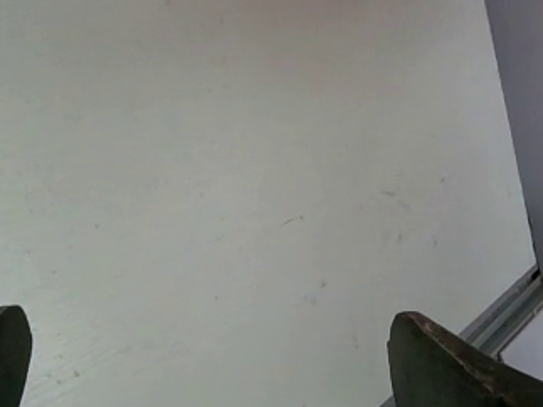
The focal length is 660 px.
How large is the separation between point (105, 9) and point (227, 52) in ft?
0.280

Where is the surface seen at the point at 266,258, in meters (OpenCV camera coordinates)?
(-0.004, 0.034, 0.407)

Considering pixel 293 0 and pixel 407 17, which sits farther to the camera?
pixel 407 17

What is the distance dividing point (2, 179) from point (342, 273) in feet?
0.812

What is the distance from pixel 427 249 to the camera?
0.543m

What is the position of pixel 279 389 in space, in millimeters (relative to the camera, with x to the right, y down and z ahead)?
(5, 116, 405)

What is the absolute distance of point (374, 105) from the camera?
1.658ft

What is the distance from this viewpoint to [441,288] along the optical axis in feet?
1.817

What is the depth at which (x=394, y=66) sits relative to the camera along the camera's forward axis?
20.94 inches

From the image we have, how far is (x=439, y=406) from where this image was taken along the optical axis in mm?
113

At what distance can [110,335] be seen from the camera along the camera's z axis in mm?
321

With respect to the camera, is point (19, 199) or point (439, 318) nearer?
point (19, 199)

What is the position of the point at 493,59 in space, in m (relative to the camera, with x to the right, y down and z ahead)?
(0.213, -0.138, 0.662)

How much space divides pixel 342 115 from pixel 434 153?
126mm

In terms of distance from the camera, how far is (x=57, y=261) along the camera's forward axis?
30.4cm

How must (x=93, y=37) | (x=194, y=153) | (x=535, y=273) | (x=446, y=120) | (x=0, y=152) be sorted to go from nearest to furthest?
(x=0, y=152) → (x=93, y=37) → (x=194, y=153) → (x=446, y=120) → (x=535, y=273)

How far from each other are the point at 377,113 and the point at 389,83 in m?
0.032

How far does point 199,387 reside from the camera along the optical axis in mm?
358

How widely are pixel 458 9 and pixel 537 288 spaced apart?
0.314 m

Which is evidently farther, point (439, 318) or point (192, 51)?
point (439, 318)

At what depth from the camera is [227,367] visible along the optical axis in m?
0.375

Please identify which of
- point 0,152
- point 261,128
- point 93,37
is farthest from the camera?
point 261,128

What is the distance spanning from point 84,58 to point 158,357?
0.515ft
